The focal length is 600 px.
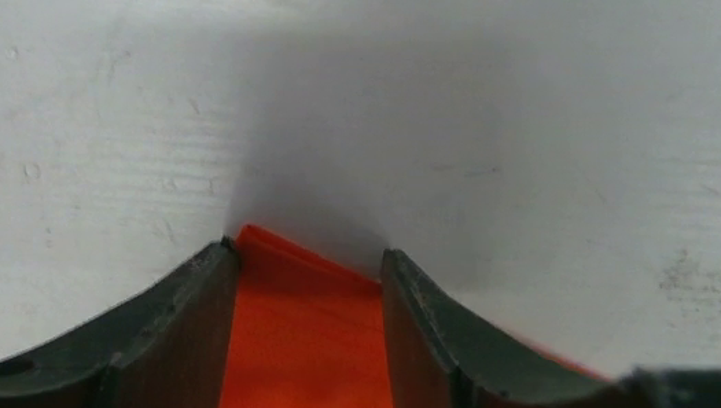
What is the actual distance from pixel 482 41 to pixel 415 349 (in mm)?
68

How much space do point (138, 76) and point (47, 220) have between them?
49 mm

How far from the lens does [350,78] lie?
0.131 metres

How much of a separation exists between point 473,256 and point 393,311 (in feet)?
0.114

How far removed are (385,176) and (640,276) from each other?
69mm

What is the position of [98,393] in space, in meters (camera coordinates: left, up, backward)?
(0.029, -0.021, -0.065)

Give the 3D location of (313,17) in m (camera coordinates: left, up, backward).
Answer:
(0.010, 0.040, -0.125)

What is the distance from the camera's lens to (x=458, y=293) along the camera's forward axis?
15.6 centimetres

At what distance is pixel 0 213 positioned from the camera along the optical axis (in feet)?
0.489

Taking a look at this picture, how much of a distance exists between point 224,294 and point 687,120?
0.110 m

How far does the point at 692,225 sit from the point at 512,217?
1.67 inches

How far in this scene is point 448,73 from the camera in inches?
5.12

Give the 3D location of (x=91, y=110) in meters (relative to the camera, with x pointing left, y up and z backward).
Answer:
(0.063, 0.022, -0.136)

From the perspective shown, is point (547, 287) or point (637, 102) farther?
point (547, 287)

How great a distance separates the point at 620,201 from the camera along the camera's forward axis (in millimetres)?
143

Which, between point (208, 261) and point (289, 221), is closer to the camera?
point (208, 261)

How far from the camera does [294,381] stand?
0.539 feet

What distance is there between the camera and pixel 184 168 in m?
0.142

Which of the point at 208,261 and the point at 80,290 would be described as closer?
the point at 208,261

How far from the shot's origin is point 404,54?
0.128 meters

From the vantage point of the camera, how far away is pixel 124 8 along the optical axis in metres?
0.125
